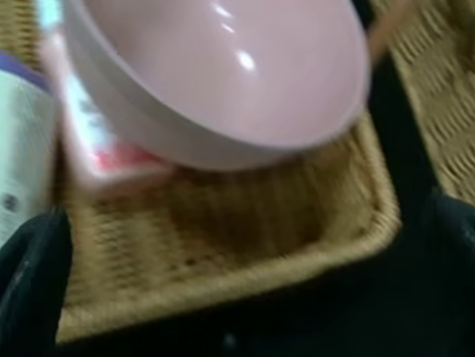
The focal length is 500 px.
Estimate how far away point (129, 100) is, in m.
0.188
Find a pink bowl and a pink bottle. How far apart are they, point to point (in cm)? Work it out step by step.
Pink bowl: pixel (217, 40), depth ~ 25.7 cm
Pink bottle: pixel (114, 170), depth ~ 24.4 cm
Gap across the image ~ 8.5 cm
Depth gap = 25.7 - 24.4 = 1.3 cm
Straight-line distance = sqrt(gap across the image**2 + depth gap**2) = sqrt(8.5**2 + 1.3**2) = 8.6 cm
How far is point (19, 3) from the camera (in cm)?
29.1
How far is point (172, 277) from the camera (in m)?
0.272
